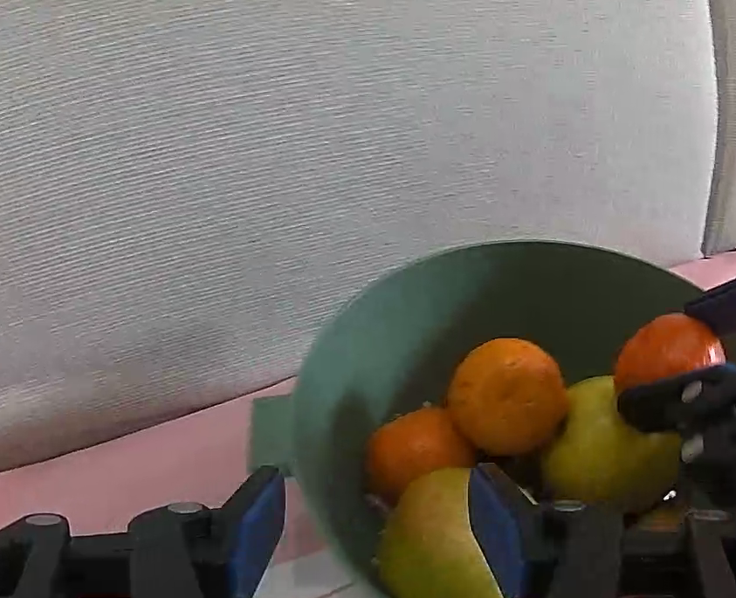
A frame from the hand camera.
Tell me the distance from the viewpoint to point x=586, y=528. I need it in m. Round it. Approx. 0.09 m
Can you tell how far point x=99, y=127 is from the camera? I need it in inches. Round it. Approx. 11 in
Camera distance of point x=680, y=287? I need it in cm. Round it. Approx. 27 cm
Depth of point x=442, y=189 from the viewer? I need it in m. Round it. Approx. 0.35 m
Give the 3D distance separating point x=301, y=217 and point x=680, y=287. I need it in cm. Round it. Approx. 19 cm
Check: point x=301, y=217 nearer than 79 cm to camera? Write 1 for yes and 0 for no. 1
